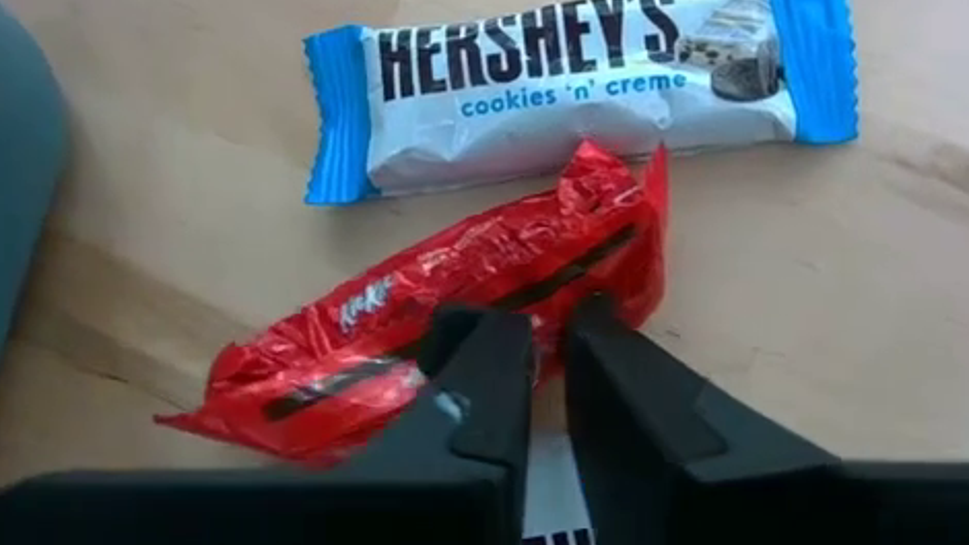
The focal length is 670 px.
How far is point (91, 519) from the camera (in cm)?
3.3
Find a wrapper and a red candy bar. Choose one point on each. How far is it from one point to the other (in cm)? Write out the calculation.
Wrapper: at (702, 65), depth ≈ 10.9 cm
Red candy bar: at (314, 385), depth ≈ 10.4 cm
Difference across the image ≈ 8.0 cm
Depth difference = 10.9 − 10.4 = 0.5 cm
Distance = √(difference across the image² + depth difference²) = √(8.0² + 0.5²) = 8.0 cm
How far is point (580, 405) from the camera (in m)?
0.091
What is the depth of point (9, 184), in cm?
11.6
